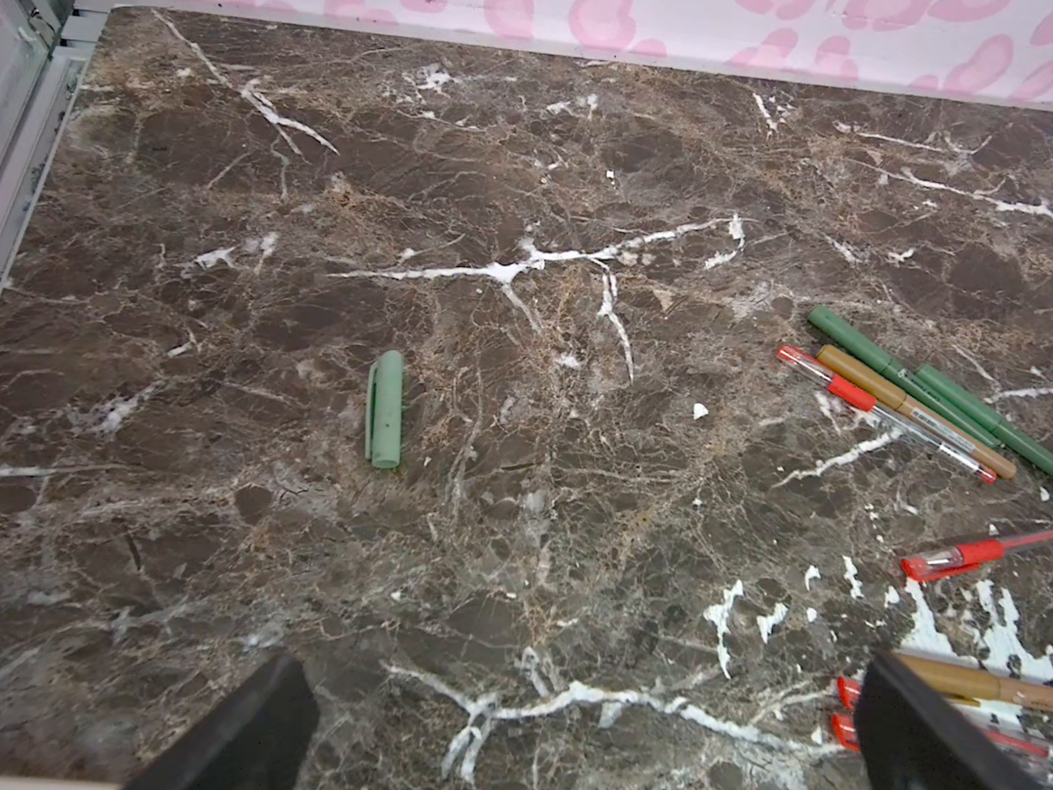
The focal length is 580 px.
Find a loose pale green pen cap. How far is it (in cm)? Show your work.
Position in the image: (384, 409)
Edges: (382, 469), (385, 352)
Size in the image = sqrt((385 - 382)**2 + (469 - 352)**2) = 117 px
True size ~ 5.9 cm
Depth = focal length * true size / size in the image = 580 * 5.9 / 117 = 29.2 cm
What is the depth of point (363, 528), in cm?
27.8
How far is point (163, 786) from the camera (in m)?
0.066
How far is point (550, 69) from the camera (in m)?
0.451
